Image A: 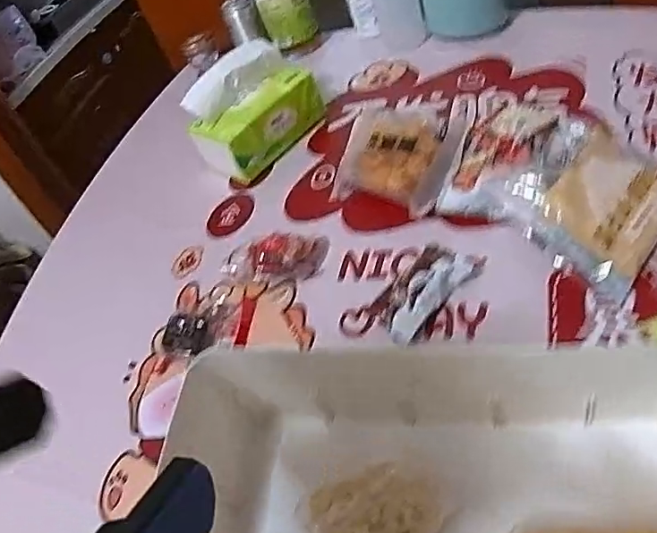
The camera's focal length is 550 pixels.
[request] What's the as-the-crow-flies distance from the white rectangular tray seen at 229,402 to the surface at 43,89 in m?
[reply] approx. 1.443 m
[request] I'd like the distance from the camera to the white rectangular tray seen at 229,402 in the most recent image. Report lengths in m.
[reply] approx. 0.372 m
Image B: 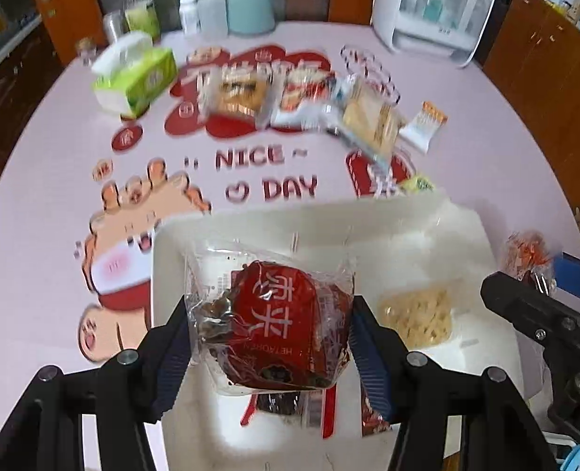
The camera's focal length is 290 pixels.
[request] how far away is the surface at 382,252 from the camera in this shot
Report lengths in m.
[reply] approx. 0.328 m
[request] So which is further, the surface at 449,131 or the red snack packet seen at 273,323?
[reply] the surface at 449,131
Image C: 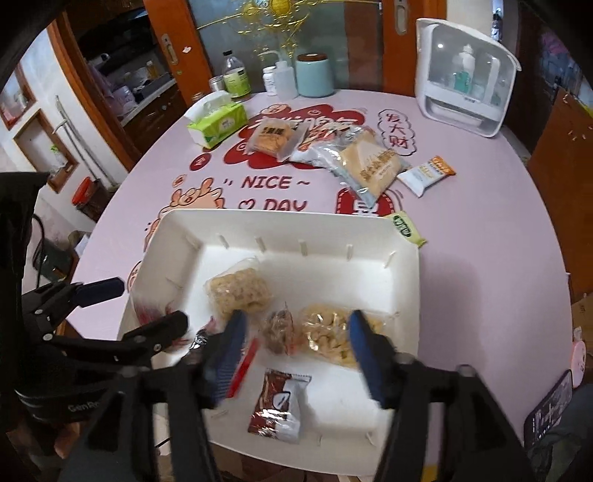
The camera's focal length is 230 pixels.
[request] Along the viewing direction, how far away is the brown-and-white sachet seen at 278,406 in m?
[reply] approx. 0.206 m
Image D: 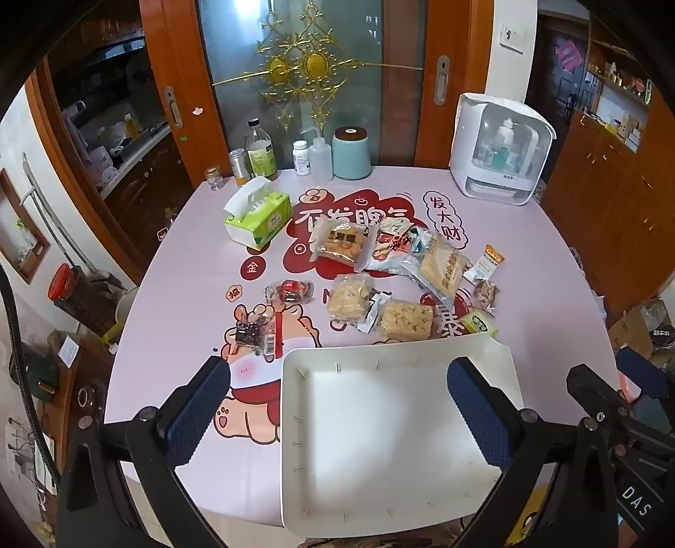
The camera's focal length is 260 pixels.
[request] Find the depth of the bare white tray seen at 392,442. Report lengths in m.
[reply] approx. 0.318 m
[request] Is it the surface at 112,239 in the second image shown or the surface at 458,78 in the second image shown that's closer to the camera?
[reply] the surface at 112,239 in the second image shown
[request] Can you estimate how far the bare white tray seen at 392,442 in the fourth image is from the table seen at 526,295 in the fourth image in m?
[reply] approx. 0.409 m
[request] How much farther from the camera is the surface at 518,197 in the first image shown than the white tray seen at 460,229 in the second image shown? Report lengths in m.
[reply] 0.112 m
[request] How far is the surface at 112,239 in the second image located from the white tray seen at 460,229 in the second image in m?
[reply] approx. 0.410 m
